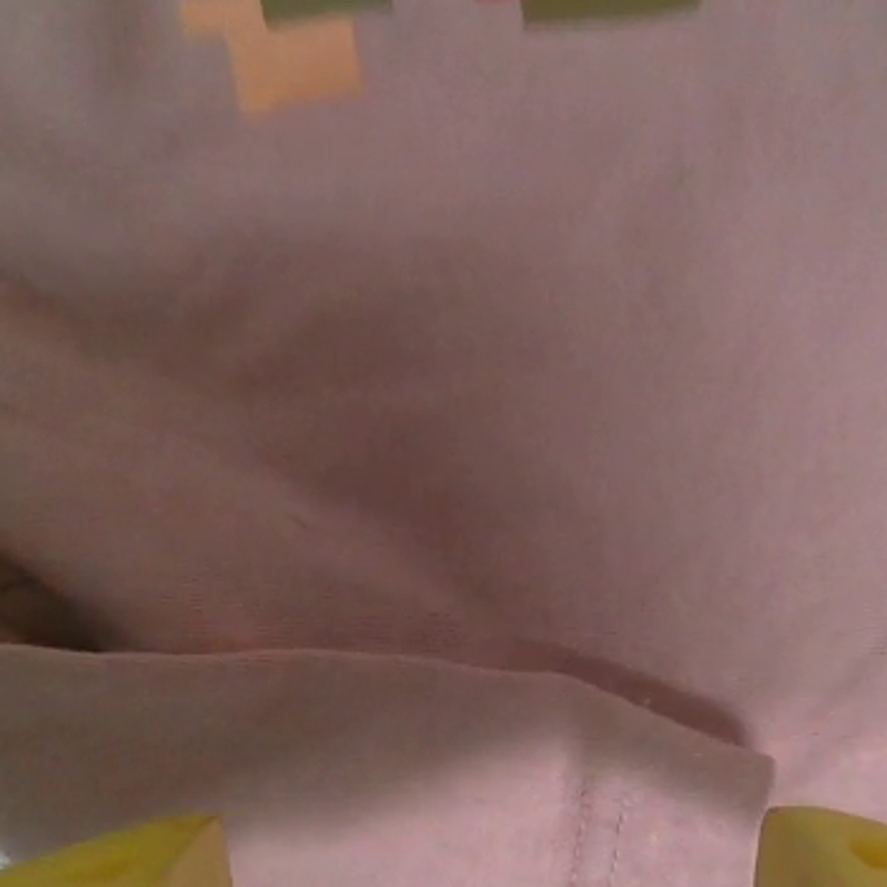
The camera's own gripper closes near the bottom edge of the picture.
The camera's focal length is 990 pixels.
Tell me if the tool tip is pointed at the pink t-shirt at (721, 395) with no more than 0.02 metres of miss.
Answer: no
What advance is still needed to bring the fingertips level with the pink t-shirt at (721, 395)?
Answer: That'd be 7.9 centimetres.
